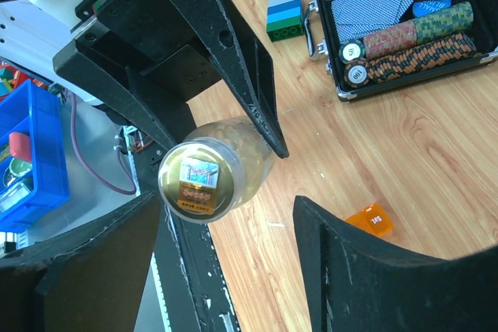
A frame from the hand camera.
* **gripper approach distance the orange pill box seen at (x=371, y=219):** 11.3 centimetres
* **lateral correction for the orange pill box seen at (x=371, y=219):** right
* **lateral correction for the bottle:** left: 0.4 centimetres
